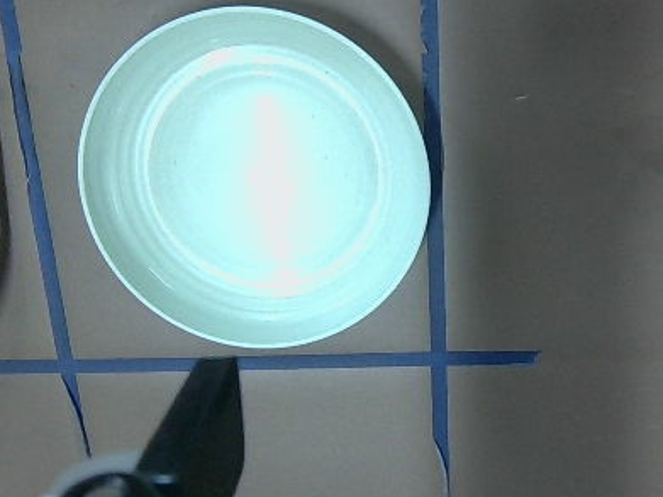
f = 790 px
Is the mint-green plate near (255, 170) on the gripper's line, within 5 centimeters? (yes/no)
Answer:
no
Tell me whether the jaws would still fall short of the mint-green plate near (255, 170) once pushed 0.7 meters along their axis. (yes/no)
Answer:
no
